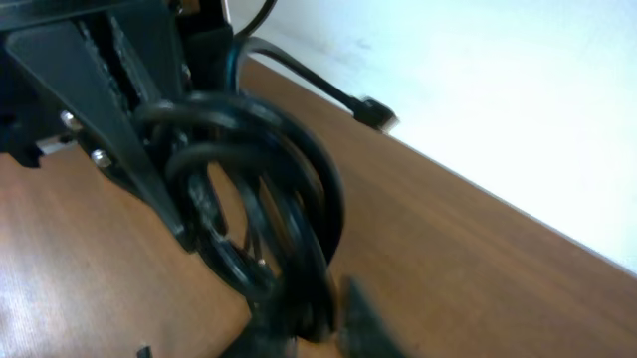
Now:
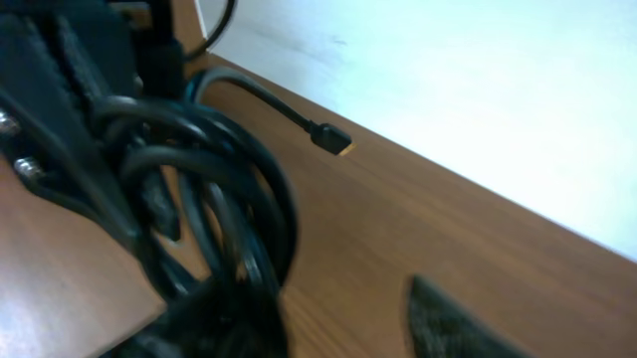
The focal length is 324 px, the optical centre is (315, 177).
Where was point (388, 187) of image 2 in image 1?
[405, 193]
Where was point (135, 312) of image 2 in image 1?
[153, 296]
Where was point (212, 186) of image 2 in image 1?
moved
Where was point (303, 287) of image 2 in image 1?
hidden
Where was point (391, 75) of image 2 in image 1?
[415, 82]
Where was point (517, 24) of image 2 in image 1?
[548, 39]
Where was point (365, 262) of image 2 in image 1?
[379, 264]
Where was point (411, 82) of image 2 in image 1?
[435, 90]
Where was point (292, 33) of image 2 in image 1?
[318, 35]
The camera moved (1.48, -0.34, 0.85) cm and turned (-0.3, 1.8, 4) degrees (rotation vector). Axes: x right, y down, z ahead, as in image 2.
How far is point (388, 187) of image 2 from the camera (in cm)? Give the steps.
In image 1: (405, 193)
Lens distortion: small
Corrected for the turn = (405, 193) rotated by (0.3, -1.8, -4) degrees = (395, 185)
Parallax in x = 395 - 388 = 7 px, too small to triangulate
Estimated depth ≈ 60.3 cm
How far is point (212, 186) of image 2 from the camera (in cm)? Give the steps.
In image 1: it moved, so can't triangulate
Estimated depth ≈ 8.1 cm
